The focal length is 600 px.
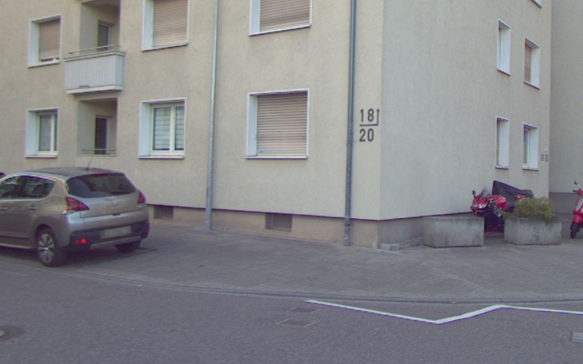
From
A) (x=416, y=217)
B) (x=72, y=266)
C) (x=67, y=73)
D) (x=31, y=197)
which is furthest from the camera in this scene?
(x=67, y=73)

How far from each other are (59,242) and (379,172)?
19.5 ft

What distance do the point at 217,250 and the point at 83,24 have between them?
34.1ft

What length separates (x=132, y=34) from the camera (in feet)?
54.8

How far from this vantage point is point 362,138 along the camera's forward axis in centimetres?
1212

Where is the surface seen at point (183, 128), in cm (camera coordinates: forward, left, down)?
(1541, 266, -128)

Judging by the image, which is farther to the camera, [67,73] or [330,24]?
[67,73]

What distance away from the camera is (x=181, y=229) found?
540 inches

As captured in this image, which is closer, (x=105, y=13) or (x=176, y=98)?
(x=176, y=98)

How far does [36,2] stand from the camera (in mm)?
19689

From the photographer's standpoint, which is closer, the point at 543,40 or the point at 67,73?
the point at 67,73

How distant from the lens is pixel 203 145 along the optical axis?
15.1 meters

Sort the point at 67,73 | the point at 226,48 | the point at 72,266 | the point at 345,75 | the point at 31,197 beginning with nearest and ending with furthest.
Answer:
1. the point at 72,266
2. the point at 31,197
3. the point at 345,75
4. the point at 226,48
5. the point at 67,73

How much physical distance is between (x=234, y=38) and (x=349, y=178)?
14.8 ft

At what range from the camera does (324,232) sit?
504 inches

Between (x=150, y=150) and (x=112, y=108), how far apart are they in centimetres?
200

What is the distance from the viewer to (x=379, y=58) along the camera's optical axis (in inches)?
472

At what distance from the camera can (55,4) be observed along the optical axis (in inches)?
751

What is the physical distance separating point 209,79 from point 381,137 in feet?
15.5

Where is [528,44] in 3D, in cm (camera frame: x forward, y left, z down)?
(2050, -834, -466)

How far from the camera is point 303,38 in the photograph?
1302 cm

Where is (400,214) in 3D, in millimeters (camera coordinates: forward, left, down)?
(13055, -2395, 685)

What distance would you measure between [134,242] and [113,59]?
6.56m
